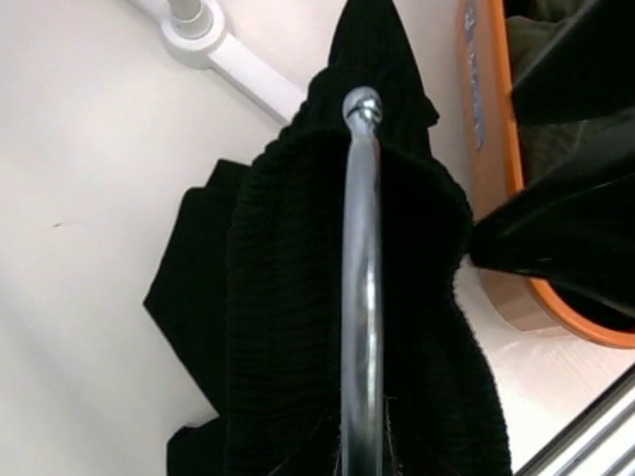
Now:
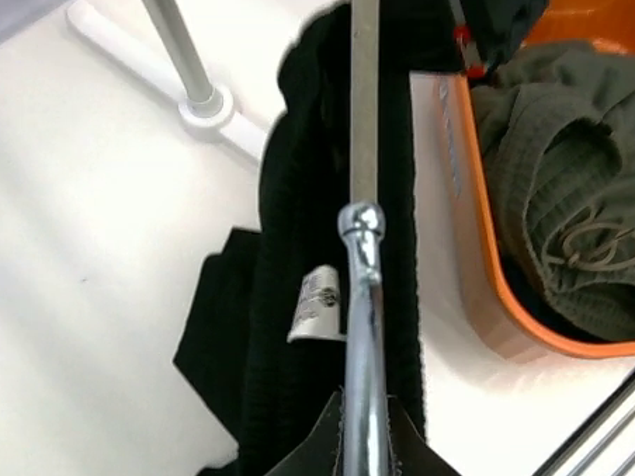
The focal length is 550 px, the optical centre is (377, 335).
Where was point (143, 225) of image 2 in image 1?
[122, 164]
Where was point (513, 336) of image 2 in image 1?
[531, 312]
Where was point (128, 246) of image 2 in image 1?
[105, 188]
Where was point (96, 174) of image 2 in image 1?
[66, 102]
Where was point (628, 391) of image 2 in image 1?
out of view
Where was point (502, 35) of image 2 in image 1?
moved
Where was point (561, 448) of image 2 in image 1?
[572, 425]
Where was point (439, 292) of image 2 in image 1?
hidden
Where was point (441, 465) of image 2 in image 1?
on the gripper
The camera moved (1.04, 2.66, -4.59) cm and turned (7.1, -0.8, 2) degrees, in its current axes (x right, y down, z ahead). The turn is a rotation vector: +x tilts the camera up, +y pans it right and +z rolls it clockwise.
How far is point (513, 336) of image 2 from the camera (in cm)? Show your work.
Match in image 1: (531, 312)
Lens distortion: small
Without the rotation = (531, 312) rotated by (-7.1, 0.8, -2) degrees = (540, 375)
Parallax in y = 375 - 336 = 39 px
Pixels from centre = 375 - 335 = 40 px
Depth = (focal length * move down - pixels from centre * move ahead) / parallax = (550 * 2.66 - 40 * (-4.59)) / 39 = (1463 - (-183.6)) / 39 = 1646.6 / 39 = 42.2 cm
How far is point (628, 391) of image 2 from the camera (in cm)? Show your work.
Match in image 1: out of view, so can't triangulate
Depth by eye: about 53.5 cm
